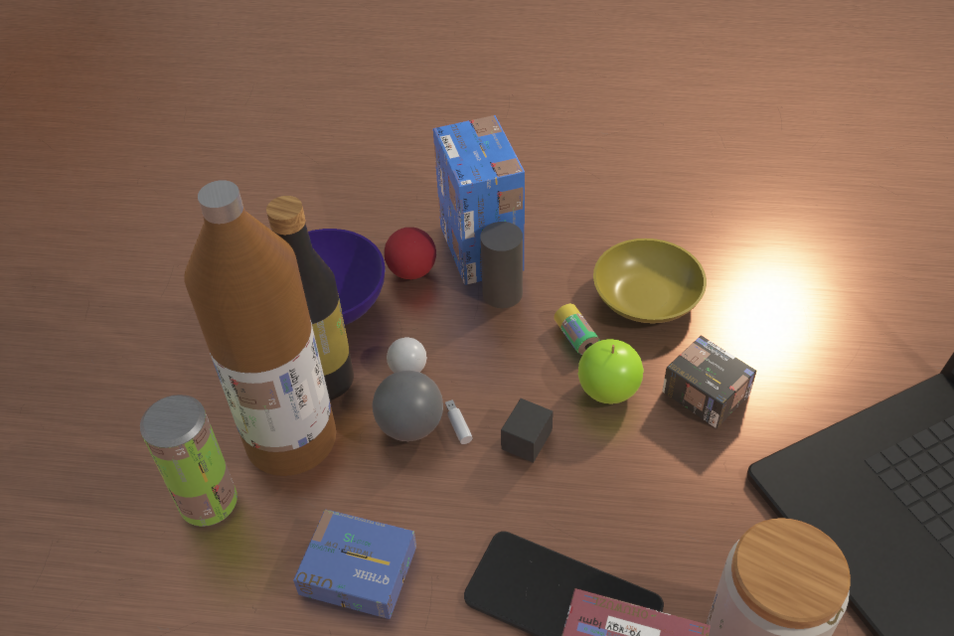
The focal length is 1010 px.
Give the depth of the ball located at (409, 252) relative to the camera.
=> 106.0 cm.
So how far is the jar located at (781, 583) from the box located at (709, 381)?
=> 27.8 cm.
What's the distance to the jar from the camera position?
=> 69.9 cm.
